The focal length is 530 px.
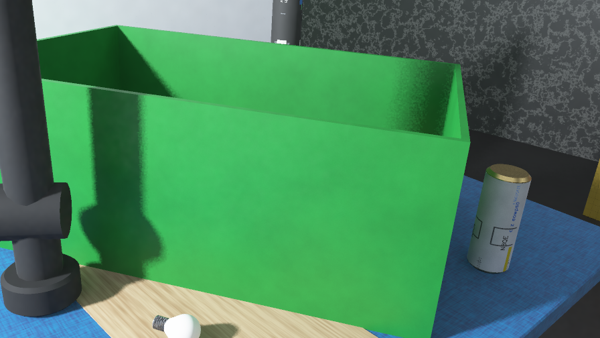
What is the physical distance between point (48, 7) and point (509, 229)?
0.842 metres

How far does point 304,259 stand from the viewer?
548 mm

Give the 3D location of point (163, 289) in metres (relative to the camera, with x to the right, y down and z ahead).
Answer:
(-0.155, 0.136, 0.596)

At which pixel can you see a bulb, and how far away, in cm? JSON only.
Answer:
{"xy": [178, 326], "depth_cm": 49.9}

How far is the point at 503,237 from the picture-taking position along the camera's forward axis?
2.142 ft

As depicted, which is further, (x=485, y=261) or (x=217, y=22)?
(x=217, y=22)

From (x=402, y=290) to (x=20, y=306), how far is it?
383 mm

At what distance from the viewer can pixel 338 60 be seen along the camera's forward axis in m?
0.862

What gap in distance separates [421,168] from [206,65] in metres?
0.550

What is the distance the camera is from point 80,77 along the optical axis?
86.2cm

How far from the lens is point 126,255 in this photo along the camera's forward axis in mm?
607

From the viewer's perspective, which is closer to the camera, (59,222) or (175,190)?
(59,222)

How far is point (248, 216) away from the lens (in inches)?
21.53

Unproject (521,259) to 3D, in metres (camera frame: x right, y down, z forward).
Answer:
(0.301, 0.123, 0.716)

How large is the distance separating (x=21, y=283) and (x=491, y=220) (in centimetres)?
53.3

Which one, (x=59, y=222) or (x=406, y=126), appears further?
(x=406, y=126)

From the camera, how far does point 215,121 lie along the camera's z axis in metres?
0.518

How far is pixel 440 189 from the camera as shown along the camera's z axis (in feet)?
1.588

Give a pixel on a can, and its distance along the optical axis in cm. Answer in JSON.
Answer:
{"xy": [498, 218], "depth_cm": 64.5}
